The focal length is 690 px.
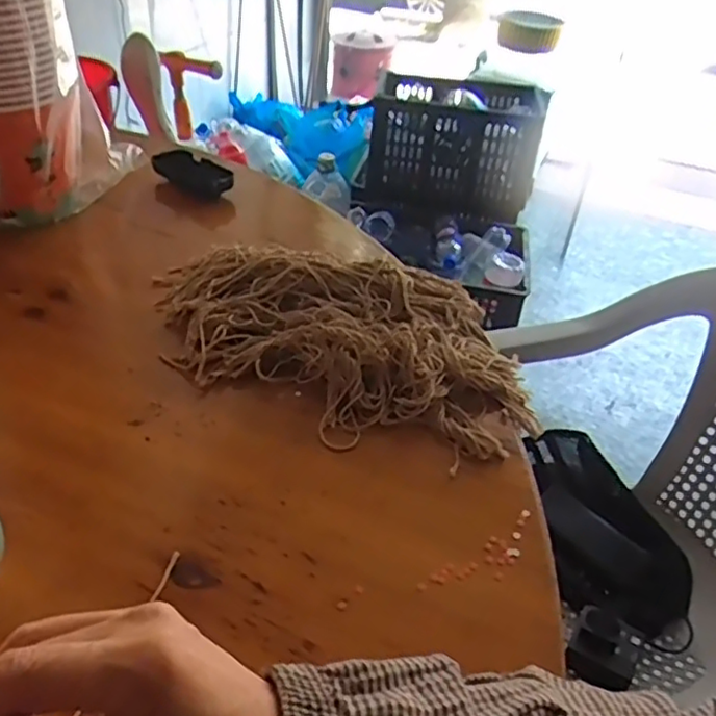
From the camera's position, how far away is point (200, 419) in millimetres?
527

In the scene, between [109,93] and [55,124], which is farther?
[109,93]

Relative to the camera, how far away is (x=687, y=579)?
0.878 meters

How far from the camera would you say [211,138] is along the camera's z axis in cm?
207.9

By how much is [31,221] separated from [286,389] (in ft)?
1.196

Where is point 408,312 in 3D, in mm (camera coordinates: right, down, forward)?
(44, -40, 608)

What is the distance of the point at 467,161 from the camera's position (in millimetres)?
1749

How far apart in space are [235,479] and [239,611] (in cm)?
10.2

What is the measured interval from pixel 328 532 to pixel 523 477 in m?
0.152

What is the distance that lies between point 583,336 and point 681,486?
244 millimetres

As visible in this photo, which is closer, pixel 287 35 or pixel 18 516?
pixel 18 516

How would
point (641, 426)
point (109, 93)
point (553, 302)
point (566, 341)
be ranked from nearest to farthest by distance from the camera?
1. point (566, 341)
2. point (109, 93)
3. point (641, 426)
4. point (553, 302)

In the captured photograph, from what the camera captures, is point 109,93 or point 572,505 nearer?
point 572,505

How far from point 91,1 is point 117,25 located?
0.271ft

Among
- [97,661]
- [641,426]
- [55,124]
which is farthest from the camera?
[641,426]

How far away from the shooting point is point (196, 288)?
627 millimetres

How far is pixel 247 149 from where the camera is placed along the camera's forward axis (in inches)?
84.08

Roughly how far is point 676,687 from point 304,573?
569 millimetres

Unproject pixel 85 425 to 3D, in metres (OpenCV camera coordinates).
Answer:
(-0.202, 0.050, 0.513)

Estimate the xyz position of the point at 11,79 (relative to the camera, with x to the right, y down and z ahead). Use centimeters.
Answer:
(-30.5, -24.6, 60.8)

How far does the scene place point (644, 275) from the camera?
2.259m

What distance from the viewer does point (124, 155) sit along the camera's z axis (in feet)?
2.634

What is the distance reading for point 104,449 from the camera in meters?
0.498
